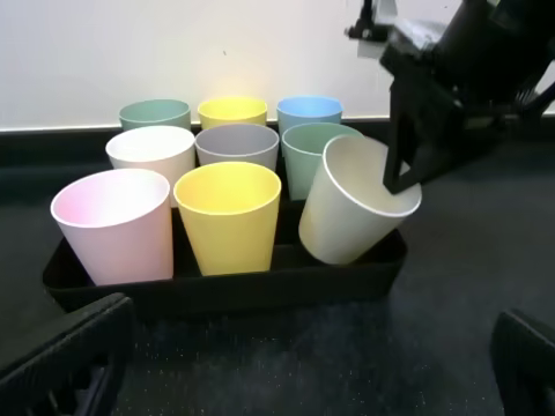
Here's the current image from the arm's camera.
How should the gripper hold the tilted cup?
gently, by its rim or wall

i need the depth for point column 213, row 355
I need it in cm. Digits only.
26.3

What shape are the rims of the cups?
round

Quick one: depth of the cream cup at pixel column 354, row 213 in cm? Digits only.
25.7

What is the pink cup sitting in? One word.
tray

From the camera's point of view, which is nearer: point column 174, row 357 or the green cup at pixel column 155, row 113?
point column 174, row 357

